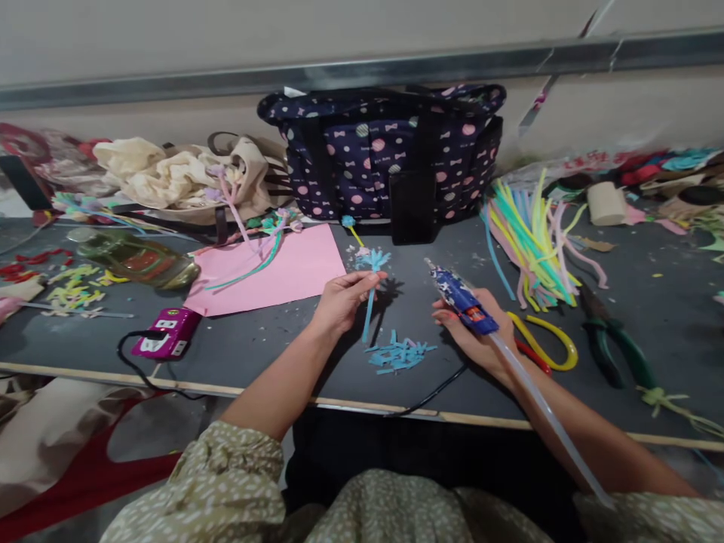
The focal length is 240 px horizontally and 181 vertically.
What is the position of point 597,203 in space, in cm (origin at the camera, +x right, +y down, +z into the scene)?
(45.8, -17.5, 45.4)

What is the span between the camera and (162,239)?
565mm

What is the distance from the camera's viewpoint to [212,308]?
42.4 cm

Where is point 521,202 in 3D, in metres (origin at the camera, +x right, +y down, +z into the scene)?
(0.322, -0.182, 0.473)

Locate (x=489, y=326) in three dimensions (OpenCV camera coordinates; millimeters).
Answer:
(121, 70, 225)

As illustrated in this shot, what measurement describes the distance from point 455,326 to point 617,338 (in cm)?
25.9

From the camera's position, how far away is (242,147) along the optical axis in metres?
0.450

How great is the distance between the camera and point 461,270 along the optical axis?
41.8 centimetres

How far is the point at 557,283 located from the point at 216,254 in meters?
0.623

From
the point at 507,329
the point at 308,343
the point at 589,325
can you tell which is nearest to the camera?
the point at 507,329

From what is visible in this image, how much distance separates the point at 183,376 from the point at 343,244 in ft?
1.266

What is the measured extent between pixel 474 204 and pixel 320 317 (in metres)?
0.424

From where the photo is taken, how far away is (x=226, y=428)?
0.276 m

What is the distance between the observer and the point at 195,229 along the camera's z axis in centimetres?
56.7

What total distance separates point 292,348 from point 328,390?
0.104m

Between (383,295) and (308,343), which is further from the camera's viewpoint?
(383,295)

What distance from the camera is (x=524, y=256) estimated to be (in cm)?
39.2

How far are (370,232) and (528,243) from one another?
285 mm

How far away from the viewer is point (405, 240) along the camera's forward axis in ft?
1.481

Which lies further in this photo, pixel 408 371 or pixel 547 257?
pixel 547 257

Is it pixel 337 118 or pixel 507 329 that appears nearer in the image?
pixel 507 329

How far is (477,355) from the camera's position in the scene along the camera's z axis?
0.853ft

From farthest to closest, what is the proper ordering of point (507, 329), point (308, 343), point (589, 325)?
1. point (589, 325)
2. point (308, 343)
3. point (507, 329)
